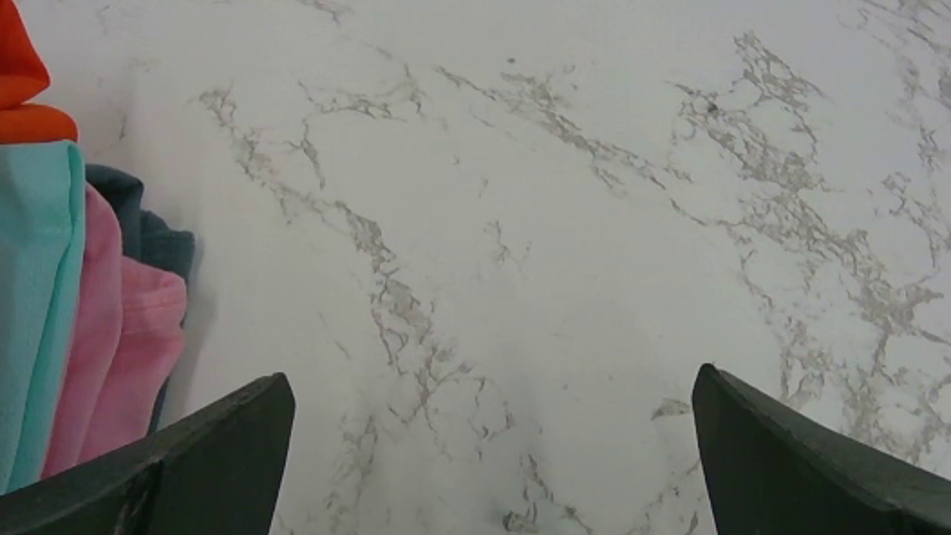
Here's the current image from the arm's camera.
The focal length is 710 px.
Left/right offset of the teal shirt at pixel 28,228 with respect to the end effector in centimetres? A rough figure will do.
left by 12 cm
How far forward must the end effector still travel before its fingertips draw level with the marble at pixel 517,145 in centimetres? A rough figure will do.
about 15 cm
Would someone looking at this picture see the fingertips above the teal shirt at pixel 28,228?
no
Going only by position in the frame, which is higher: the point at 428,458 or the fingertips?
the fingertips
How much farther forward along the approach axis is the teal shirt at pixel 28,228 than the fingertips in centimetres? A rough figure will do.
about 5 cm
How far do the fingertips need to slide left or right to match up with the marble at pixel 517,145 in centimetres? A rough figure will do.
right by 1 cm
